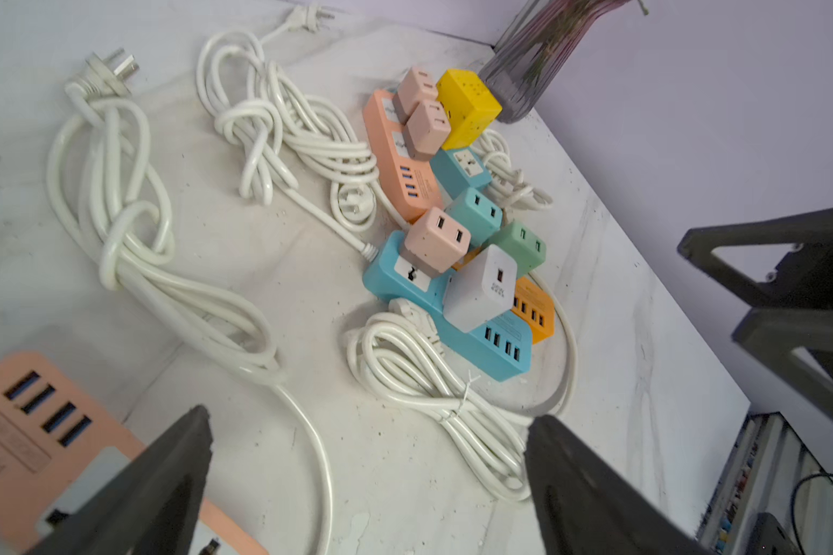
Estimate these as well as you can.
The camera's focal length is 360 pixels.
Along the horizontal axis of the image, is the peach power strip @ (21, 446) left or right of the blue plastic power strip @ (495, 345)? Left
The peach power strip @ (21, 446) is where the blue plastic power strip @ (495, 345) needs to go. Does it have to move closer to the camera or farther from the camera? Closer
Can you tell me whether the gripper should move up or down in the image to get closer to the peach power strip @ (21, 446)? Down
